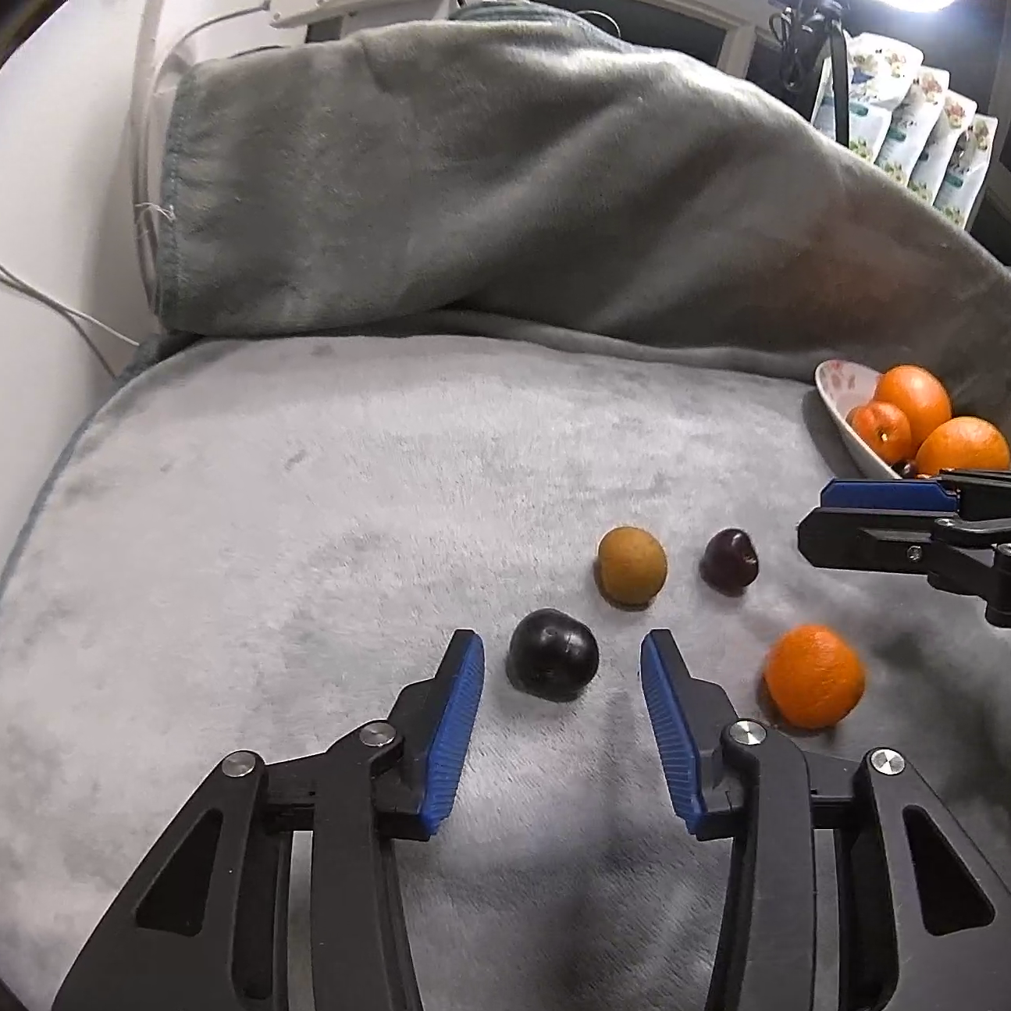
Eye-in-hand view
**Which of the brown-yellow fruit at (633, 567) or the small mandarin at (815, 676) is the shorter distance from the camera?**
small mandarin

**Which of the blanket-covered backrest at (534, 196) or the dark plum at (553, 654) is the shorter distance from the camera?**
dark plum

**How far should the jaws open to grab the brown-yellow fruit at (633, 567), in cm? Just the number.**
2.6

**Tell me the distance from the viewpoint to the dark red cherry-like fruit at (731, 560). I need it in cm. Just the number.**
17.5

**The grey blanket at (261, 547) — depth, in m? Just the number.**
0.153

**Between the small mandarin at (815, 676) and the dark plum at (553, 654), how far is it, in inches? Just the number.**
3.3

